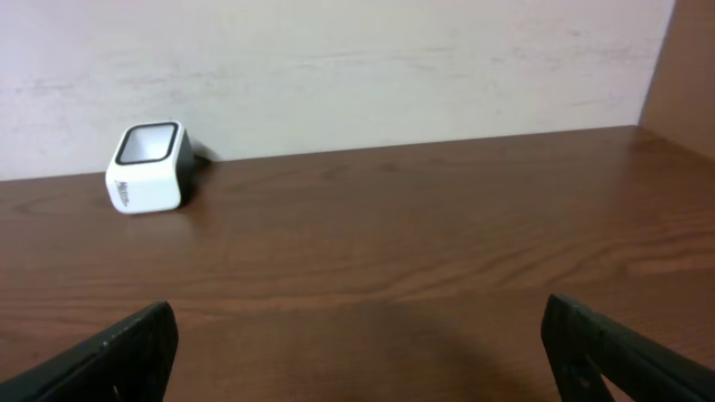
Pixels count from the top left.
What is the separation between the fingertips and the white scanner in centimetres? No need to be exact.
44 centimeters
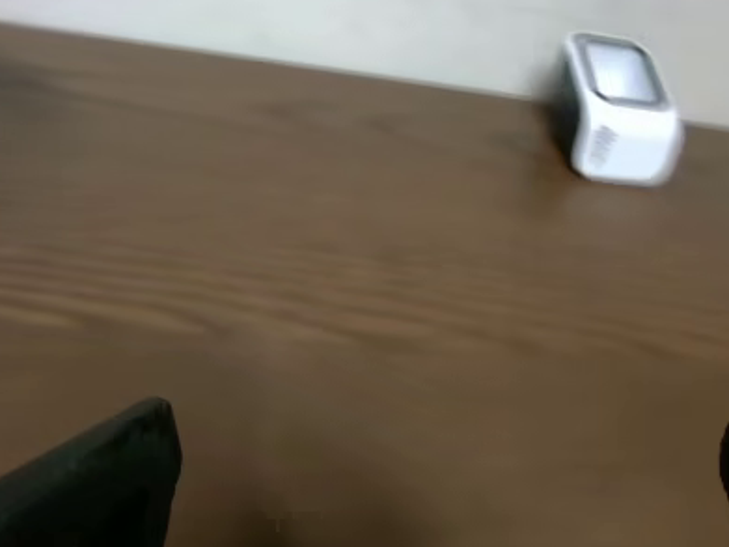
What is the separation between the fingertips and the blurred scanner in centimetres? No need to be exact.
43 centimeters
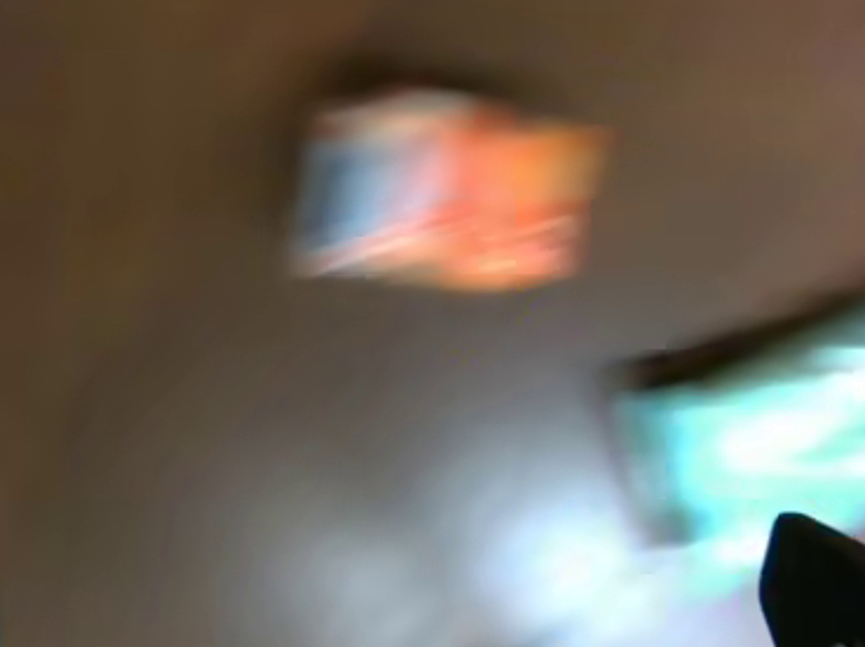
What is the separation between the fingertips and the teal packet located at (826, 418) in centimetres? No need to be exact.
26 centimeters
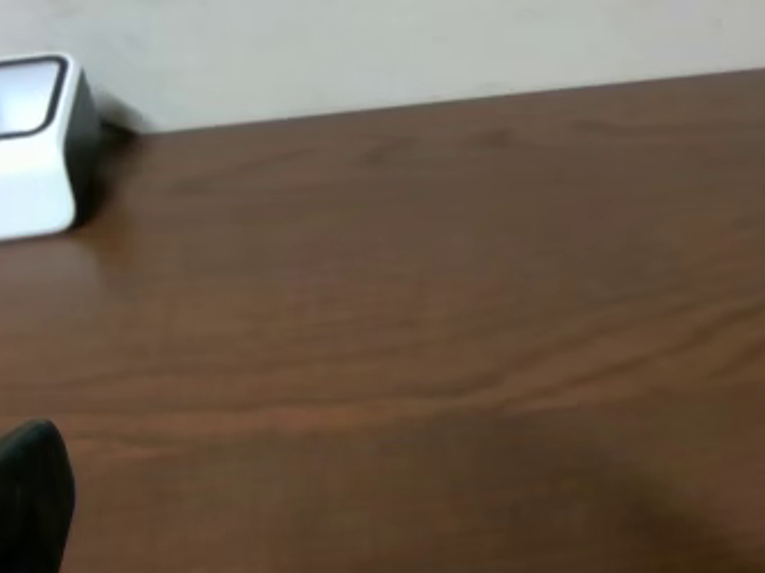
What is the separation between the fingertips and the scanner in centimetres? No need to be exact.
44 centimeters
